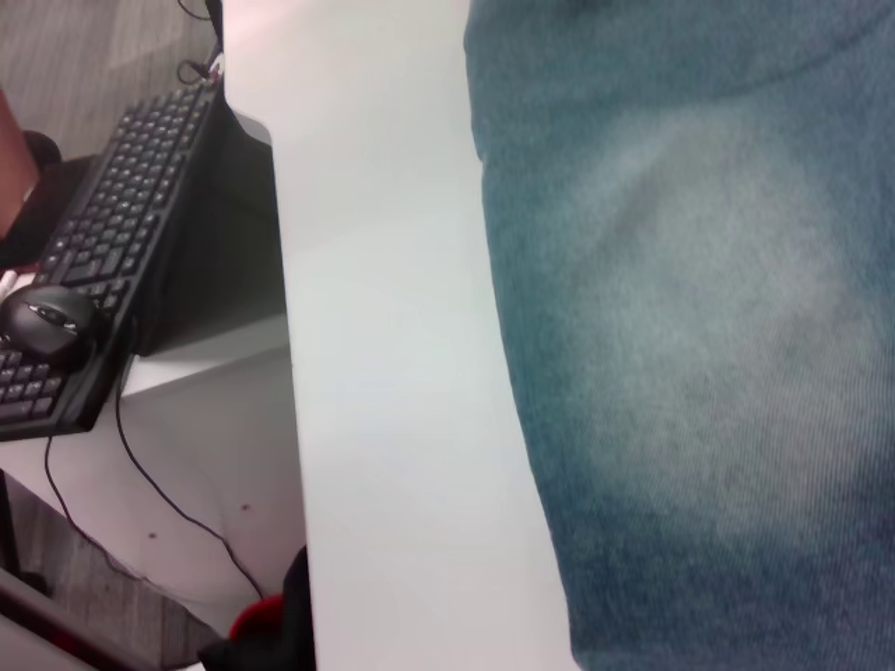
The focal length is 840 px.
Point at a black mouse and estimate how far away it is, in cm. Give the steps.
Pixel: (51, 322)
Edge pixels: (31, 357), (65, 288)
Apparent span = √((65 − 31)² + (357 − 288)²) = 77 px
Actual span ≈ 5.9 cm
Depth = focal length × actual span ÷ apparent span = 840 × 5.9 ÷ 77 = 64.4 cm
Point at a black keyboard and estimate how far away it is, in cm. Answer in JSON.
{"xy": [106, 250], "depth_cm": 70.0}
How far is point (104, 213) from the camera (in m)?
0.734
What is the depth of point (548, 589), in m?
0.218
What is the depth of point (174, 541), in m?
0.831
